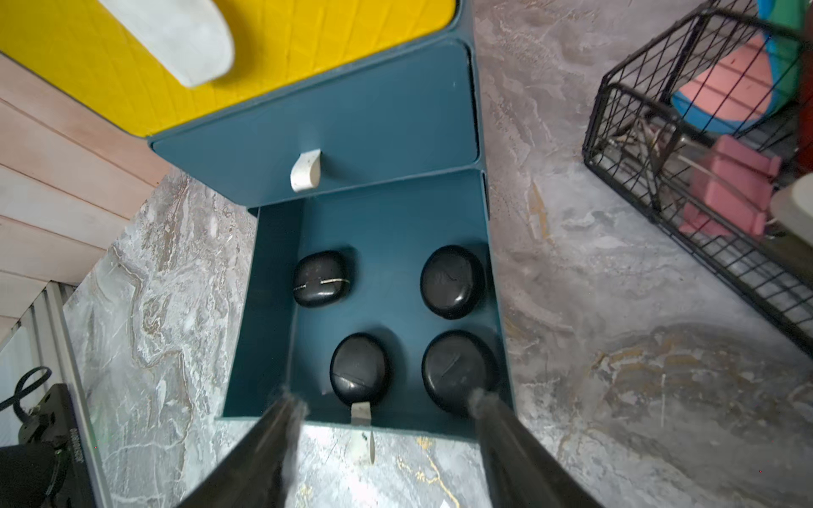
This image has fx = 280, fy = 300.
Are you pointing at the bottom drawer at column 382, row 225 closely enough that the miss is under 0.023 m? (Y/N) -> Y
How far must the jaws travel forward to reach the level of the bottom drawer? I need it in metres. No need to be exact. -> 0.18 m
